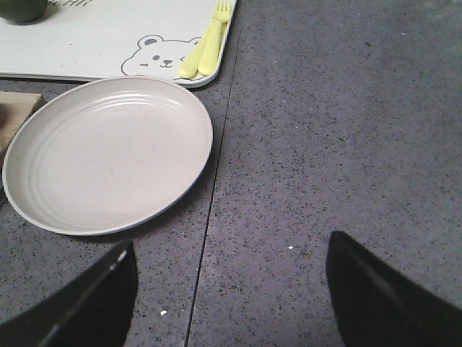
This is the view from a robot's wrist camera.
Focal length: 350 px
Q: If this photo were printed mirror-reversed across a two-page spread, which page would the wooden cutting board located at x=18, y=106 be on, left or right? Answer in JSON.
A: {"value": "right"}
Q: Should the operator aim the camera further right or left to push the wooden cutting board located at x=18, y=106 out of the frame sooner? Answer in JSON.
A: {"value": "right"}
